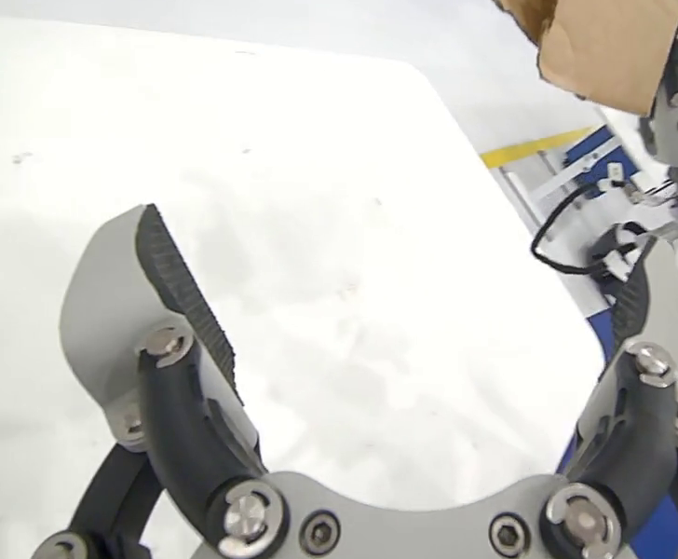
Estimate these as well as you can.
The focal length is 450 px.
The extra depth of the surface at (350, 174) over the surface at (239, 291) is 0.14 m.
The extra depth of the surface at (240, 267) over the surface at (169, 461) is 0.30 m.
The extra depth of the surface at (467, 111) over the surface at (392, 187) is 1.95 m.
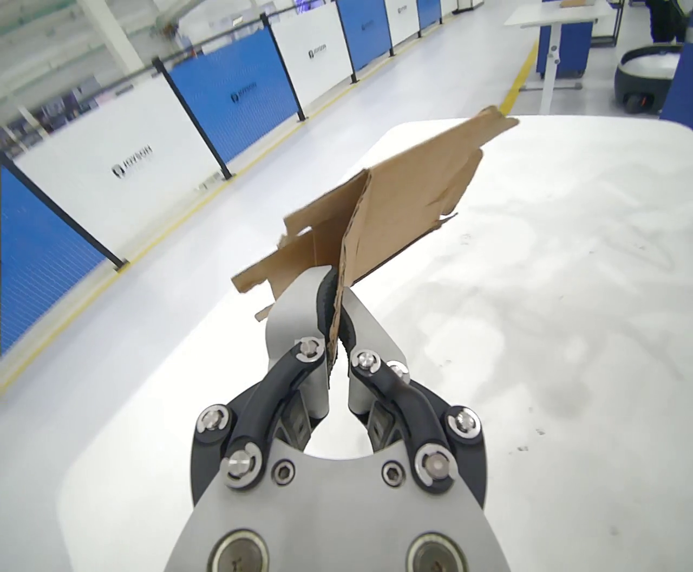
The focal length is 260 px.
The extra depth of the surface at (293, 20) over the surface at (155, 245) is 0.54 m.
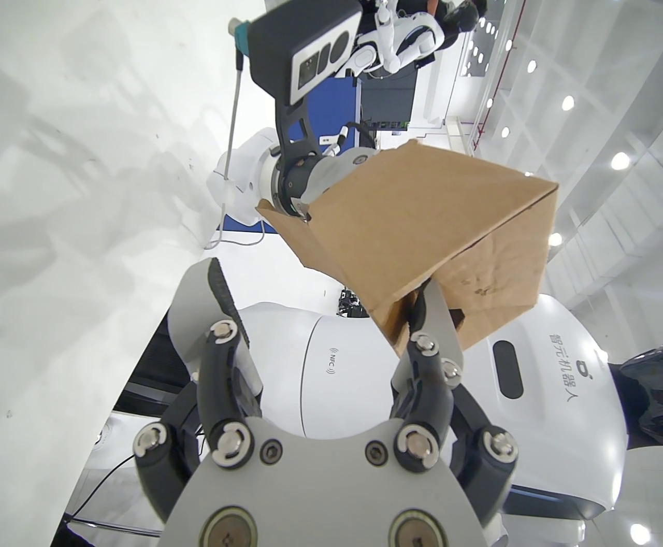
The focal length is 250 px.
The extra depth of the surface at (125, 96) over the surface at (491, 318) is 0.08 m.
